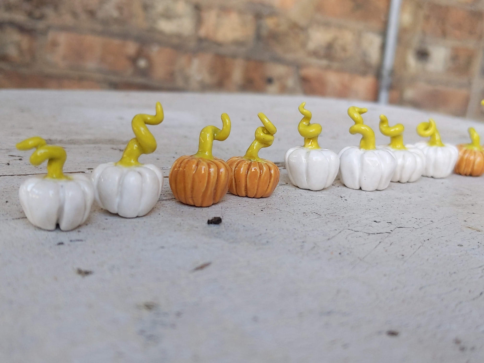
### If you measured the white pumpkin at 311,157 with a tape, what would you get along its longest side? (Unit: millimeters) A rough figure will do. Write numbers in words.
Thirty-one millimetres.

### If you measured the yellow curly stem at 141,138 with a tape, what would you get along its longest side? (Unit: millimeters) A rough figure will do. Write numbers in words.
Twenty-two millimetres.

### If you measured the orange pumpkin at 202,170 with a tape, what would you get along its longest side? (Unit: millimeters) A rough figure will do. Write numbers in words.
Thirty-one millimetres.

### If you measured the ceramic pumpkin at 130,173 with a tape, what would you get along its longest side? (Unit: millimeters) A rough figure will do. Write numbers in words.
Thirty-six millimetres.

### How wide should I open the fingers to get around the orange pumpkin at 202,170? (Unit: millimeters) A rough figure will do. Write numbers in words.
Nineteen millimetres.

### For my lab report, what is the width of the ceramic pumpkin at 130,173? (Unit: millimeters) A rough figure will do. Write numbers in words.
Twenty millimetres.

